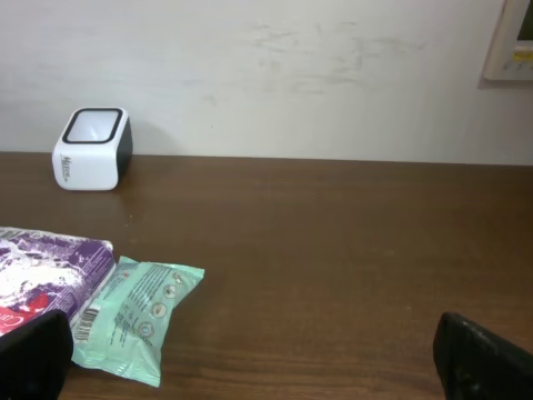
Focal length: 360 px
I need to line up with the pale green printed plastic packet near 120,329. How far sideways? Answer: 9.2 centimetres to the left
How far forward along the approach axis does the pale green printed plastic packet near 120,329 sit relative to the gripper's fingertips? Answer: 12.2 centimetres
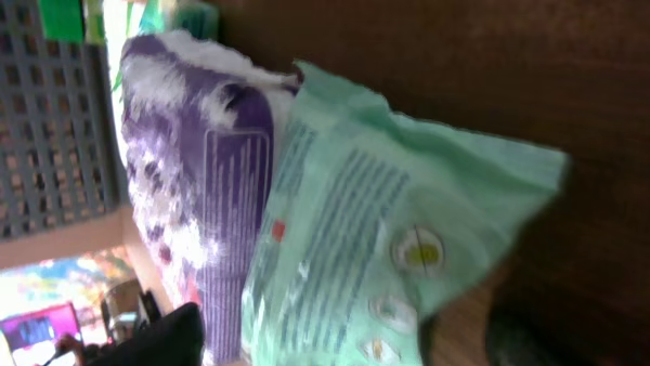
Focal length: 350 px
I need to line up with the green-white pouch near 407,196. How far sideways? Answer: 1.4 centimetres to the right
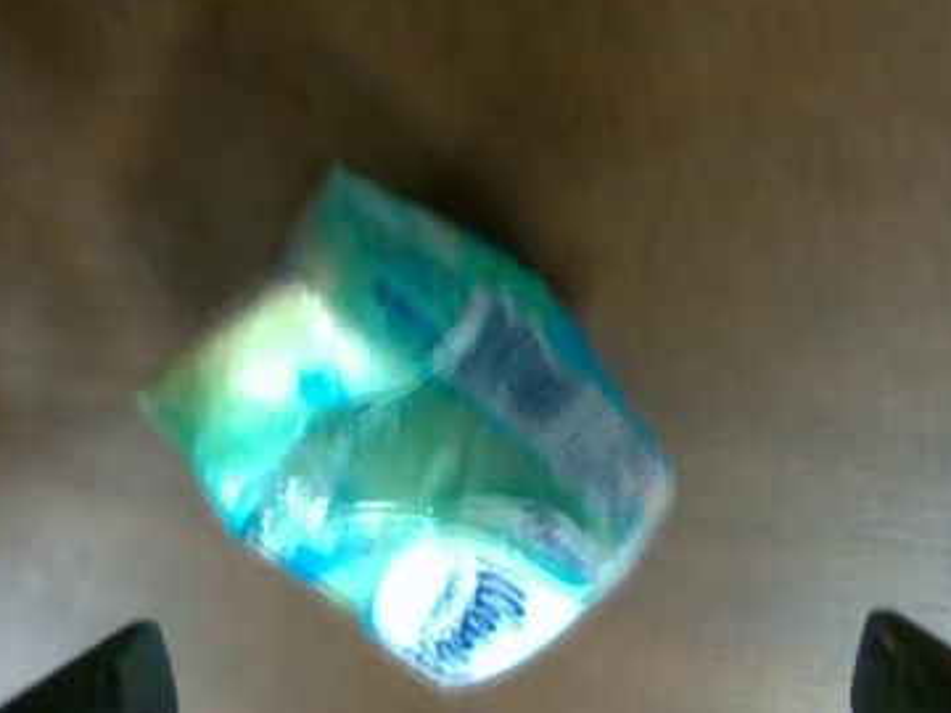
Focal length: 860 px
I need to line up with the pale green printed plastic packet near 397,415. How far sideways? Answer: 1.5 centimetres to the left
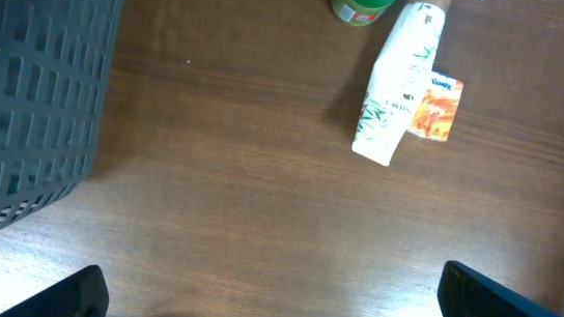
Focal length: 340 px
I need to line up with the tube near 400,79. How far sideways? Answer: 14.5 centimetres to the right
